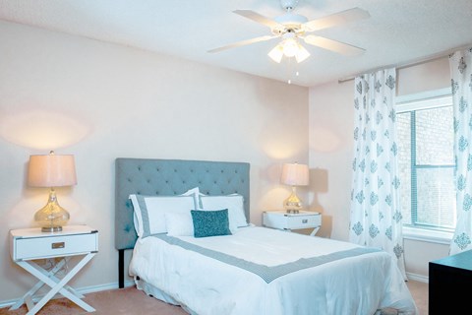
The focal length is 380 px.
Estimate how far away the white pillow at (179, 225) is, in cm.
365.8
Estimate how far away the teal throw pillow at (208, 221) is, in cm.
367.6
